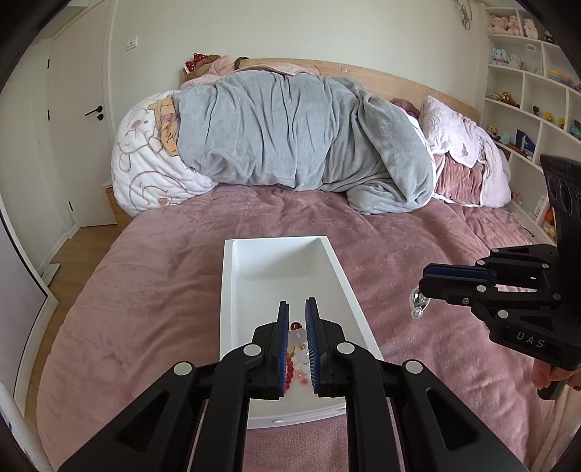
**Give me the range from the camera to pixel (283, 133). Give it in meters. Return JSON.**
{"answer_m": 0.610}

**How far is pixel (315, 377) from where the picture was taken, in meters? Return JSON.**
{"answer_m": 0.072}

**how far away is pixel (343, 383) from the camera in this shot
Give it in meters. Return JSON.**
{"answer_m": 0.065}

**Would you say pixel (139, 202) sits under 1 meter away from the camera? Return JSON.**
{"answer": true}

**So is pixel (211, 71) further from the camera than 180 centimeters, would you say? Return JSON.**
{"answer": false}

